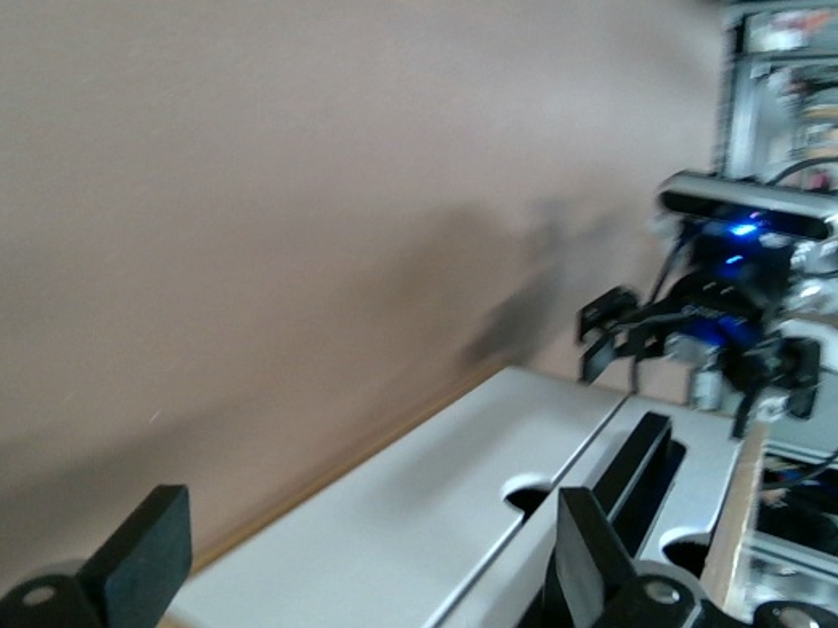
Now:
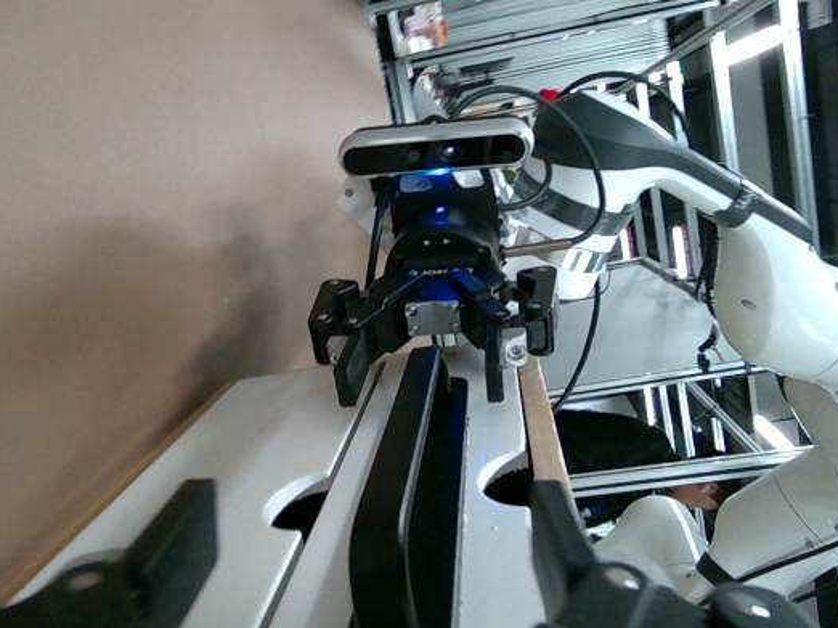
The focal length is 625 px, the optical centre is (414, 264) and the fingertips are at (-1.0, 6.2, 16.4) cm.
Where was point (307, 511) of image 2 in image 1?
[530, 501]
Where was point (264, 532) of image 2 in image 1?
[495, 505]
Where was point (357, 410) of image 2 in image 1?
[591, 432]
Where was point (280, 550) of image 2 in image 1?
[504, 523]
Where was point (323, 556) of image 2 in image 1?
[531, 542]
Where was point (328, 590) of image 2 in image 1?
[527, 569]
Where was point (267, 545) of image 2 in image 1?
[497, 515]
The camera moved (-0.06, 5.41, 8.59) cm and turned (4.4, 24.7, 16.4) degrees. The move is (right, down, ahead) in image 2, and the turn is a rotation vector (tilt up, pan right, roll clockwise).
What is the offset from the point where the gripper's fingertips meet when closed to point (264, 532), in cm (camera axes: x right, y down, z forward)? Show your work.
Same point in image 1: (495, 505)
Lens distortion: small, but the parallax is too slight for a reliable depth
Depth by eye ≈ 22.9 cm
Right of the camera = (x - centre x) · depth / focal length = (264 - 414) · 22.9 / 625 = -5.5 cm
Down from the camera = (y - centre y) · depth / focal length = (532 - 264) · 22.9 / 625 = 9.8 cm
From the fingertips = (right, down, depth) - fingertips = (-5.5, 9.8, 22.9) - (-1.0, 6.2, 16.4) = (-4.5, 3.6, 6.5) cm
If I closed now, would that point be between the fingertips? no
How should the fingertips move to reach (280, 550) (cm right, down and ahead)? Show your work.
Same point in image 1: (504, 523)
Lens distortion: small, but the parallax is too slight for a reliable depth
Depth by eye ≈ 21.6 cm
Right of the camera = (x - centre x) · depth / focal length = (280 - 414) · 21.6 / 625 = -4.6 cm
Down from the camera = (y - centre y) · depth / focal length = (550 - 264) · 21.6 / 625 = 9.9 cm
From the fingertips = (right, down, depth) - fingertips = (-4.6, 9.9, 21.6) - (-1.0, 6.2, 16.4) = (-3.6, 3.7, 5.2) cm
If I closed now, would that point be between the fingertips? no
